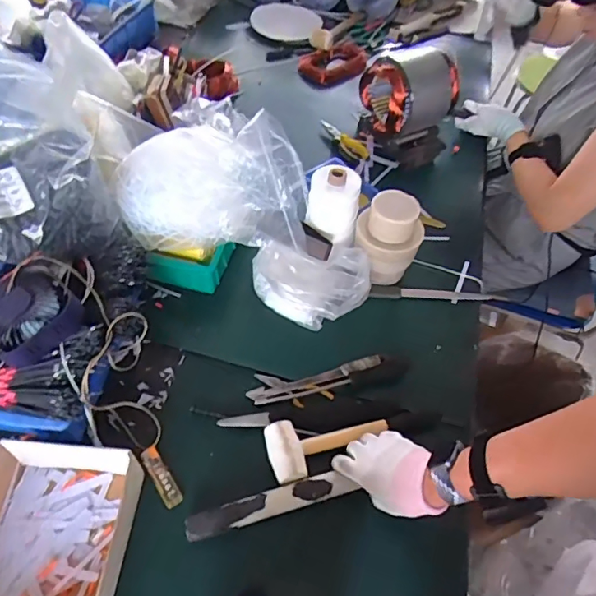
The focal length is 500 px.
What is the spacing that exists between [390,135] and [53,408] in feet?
2.74

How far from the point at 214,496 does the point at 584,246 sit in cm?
105.9

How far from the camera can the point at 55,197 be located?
697 millimetres

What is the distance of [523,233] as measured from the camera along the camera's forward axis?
123.0 cm

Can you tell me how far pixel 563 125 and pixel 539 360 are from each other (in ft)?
1.77

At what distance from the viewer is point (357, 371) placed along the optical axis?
0.79 meters

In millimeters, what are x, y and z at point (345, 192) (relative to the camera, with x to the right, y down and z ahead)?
(78, -171, 832)

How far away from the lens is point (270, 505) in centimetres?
63.8

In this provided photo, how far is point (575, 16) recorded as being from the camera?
0.94 meters

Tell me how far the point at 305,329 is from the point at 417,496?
34.0 centimetres

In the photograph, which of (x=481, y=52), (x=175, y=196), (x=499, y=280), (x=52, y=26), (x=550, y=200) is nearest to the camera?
(x=175, y=196)

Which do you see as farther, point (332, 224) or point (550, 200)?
point (550, 200)

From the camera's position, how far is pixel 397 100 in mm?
1035

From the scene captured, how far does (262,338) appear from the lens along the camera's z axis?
2.720 feet

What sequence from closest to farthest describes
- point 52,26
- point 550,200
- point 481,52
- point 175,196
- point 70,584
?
1. point 70,584
2. point 175,196
3. point 52,26
4. point 550,200
5. point 481,52

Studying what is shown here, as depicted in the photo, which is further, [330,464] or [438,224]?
[438,224]

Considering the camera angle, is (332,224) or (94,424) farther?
(332,224)

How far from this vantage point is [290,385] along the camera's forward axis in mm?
767

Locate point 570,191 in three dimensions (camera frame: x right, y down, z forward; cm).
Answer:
(54.9, -21.3, 102.0)

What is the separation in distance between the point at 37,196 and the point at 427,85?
0.78 m

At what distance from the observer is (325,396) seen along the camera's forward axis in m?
0.77

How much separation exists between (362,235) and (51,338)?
0.49 m

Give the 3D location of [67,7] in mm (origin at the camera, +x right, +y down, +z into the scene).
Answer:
(-591, -744, 1331)
